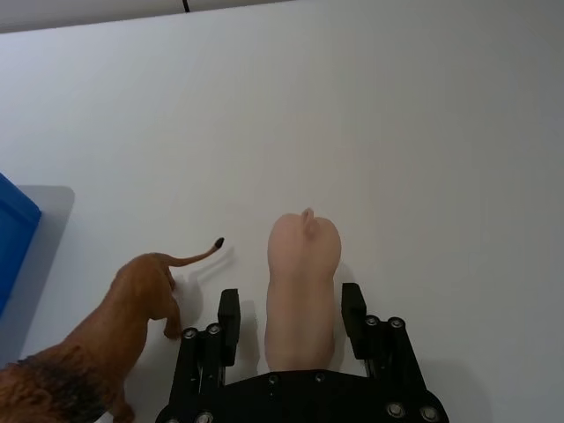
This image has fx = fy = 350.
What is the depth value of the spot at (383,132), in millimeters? Approximately 245 millimeters
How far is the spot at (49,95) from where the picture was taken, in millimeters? Approximately 296 millimeters
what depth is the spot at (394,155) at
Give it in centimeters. Approximately 23.4 centimeters
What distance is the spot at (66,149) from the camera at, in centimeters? Approximately 26.3 centimeters
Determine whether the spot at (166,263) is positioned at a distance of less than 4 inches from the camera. No
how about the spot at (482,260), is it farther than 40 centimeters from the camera No
